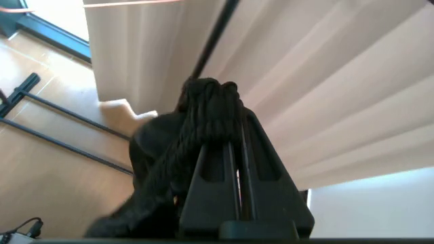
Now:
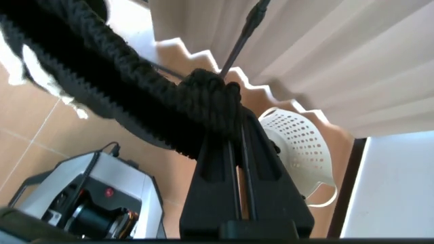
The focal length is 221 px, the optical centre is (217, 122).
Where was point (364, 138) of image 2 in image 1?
[305, 190]
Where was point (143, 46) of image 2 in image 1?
[86, 106]
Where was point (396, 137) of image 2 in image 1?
[331, 187]
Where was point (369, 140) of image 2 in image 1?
[311, 192]
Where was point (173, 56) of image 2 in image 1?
[118, 117]
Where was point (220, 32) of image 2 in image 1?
[165, 95]
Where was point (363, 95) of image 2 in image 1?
[298, 151]
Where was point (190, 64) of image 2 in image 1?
[137, 124]
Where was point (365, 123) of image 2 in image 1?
[305, 176]
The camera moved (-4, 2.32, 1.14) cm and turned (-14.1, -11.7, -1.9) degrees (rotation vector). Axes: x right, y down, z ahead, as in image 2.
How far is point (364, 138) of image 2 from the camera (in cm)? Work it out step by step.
In image 1: (305, 190)
Lens distortion: small
Without the rotation = (305, 190) rotated by (14.1, 11.7, 1.9) degrees = (355, 141)
Disparity in x = 355 − 364 = -9 px, too small to triangulate
Depth by eye ≈ 138.4 cm
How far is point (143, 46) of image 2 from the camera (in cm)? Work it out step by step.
In image 1: (86, 106)
Lens distortion: small
Without the rotation = (86, 106) rotated by (14.1, 11.7, 1.9) degrees = (138, 50)
Disparity in x = 138 − 143 = -5 px, too small to triangulate
Depth by eye ≈ 128.7 cm
